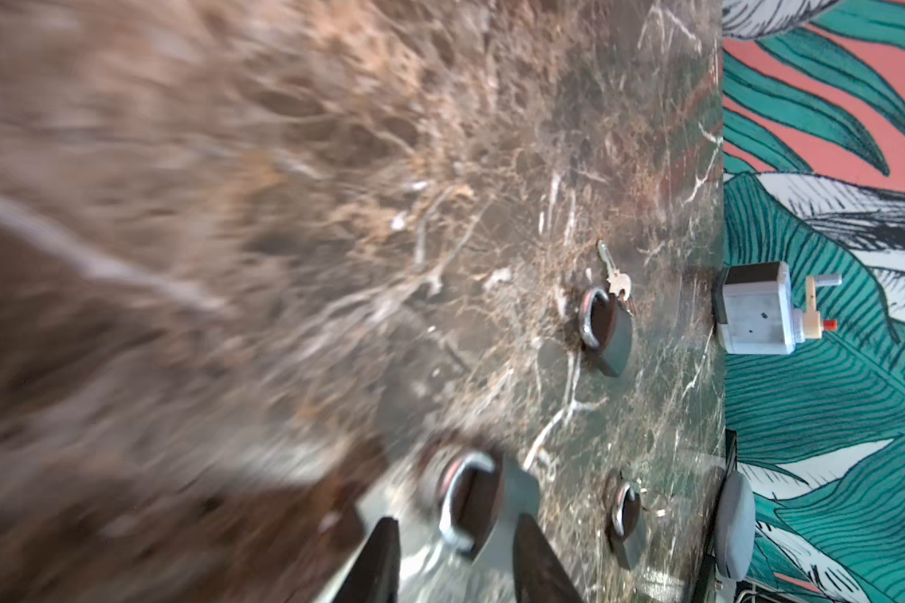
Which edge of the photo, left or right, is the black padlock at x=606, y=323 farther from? Left.
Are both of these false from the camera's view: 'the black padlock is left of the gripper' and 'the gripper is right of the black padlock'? Yes.
